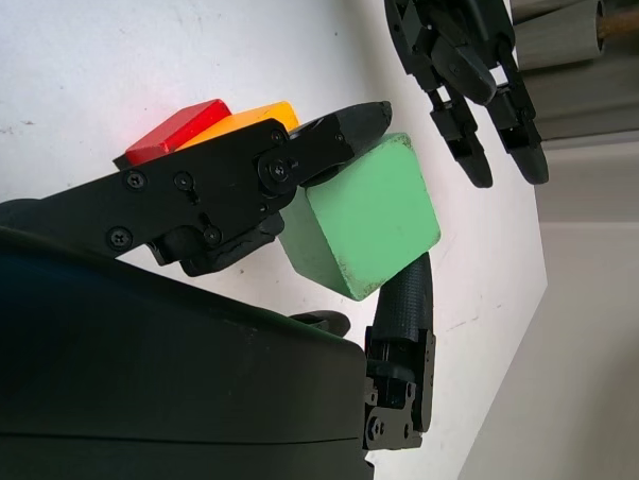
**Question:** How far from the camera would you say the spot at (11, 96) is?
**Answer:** About 20.9cm from the camera.

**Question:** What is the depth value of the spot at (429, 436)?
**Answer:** About 53.6cm.

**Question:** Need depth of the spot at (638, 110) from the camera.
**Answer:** 149.7cm from the camera.

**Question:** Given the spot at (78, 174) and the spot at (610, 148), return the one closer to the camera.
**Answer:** The spot at (78, 174), by the look of it.

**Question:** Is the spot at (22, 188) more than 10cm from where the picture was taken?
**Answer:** yes

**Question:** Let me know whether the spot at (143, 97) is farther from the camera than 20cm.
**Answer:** yes

